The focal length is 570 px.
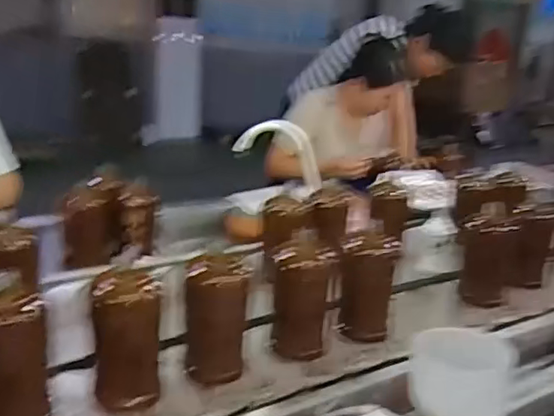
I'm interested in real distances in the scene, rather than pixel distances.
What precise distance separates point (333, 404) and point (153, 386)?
21.9 cm

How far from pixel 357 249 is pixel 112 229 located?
511mm

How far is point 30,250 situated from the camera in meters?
0.80

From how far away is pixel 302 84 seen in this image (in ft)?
6.92

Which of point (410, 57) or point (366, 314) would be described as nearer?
point (366, 314)

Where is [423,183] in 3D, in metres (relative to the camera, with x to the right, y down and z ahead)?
(0.432, -0.072, 1.666)

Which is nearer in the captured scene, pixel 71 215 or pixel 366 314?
pixel 366 314

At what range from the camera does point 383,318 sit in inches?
33.38

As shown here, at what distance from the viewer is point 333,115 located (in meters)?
1.72

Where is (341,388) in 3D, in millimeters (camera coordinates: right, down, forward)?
(83, 230, 720)

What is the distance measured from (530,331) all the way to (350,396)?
34.8 cm

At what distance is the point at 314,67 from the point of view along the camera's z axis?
2.08 metres

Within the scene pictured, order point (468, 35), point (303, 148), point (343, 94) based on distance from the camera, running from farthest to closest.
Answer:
point (468, 35)
point (343, 94)
point (303, 148)

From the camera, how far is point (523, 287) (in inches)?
41.23

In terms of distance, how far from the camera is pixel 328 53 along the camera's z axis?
2039mm

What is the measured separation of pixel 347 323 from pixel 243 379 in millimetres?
199

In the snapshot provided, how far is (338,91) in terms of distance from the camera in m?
1.71

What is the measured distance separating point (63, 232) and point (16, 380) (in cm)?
53.5

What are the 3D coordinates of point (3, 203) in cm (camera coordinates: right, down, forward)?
(-61.9, -0.9, 128.0)

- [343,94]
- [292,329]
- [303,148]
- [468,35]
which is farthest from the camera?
[468,35]

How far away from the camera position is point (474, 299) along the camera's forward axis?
3.359ft

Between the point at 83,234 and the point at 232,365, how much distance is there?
502 millimetres

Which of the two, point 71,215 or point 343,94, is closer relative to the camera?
point 71,215
